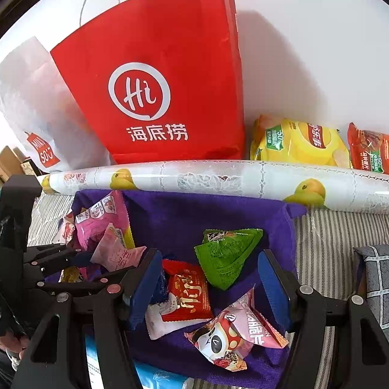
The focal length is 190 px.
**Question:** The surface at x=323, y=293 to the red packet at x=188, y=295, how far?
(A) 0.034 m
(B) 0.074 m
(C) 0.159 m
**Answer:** (C)

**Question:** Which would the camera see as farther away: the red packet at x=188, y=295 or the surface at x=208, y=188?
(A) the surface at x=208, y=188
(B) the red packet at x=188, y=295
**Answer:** (A)

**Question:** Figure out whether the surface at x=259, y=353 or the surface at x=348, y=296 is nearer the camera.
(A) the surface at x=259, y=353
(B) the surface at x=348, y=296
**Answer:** (A)

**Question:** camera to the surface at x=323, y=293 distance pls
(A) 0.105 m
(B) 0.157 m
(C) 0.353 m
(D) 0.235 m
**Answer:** (B)

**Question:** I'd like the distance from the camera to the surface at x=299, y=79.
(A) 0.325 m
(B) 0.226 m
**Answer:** (B)

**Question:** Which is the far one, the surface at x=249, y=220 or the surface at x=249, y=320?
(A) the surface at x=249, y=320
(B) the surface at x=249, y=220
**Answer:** (B)

